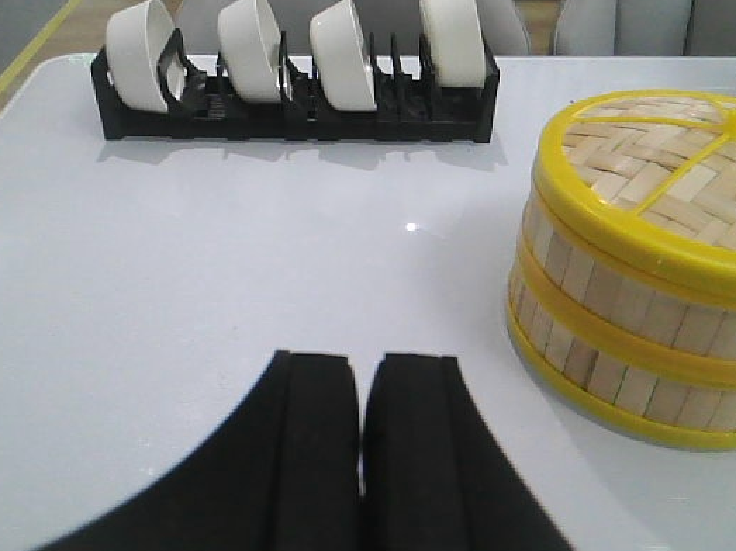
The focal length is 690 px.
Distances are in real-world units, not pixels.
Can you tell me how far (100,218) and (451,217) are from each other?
0.311m

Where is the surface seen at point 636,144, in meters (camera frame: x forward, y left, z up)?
(0.423, -0.165, 0.081)

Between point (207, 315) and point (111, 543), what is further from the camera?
point (207, 315)

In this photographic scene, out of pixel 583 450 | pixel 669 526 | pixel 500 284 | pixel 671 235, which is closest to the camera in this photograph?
pixel 671 235

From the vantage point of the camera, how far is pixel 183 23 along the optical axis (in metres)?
0.895

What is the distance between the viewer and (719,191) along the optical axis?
386 mm

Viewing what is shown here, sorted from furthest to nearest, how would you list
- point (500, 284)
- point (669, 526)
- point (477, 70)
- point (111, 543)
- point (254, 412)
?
point (477, 70), point (500, 284), point (669, 526), point (254, 412), point (111, 543)

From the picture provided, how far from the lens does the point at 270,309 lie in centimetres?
52.3

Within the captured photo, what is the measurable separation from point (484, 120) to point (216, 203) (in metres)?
0.289

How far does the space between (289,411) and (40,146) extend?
0.694m

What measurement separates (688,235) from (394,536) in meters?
0.339

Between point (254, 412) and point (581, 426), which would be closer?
point (254, 412)

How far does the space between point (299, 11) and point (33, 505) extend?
2.564 ft

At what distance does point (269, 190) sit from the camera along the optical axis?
2.130 ft

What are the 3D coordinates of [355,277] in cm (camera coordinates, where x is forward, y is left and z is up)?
(55.5, 1.0, -0.2)

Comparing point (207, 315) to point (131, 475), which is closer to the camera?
point (131, 475)

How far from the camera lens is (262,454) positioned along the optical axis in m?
0.085

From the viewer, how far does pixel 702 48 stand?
1.053 m

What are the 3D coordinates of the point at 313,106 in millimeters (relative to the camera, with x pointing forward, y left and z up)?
(732, 59, 181)

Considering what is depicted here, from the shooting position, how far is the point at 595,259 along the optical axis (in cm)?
39.3

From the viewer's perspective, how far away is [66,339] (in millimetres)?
496

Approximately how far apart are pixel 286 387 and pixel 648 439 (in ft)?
1.289

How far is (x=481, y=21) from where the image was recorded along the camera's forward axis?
93.4 cm
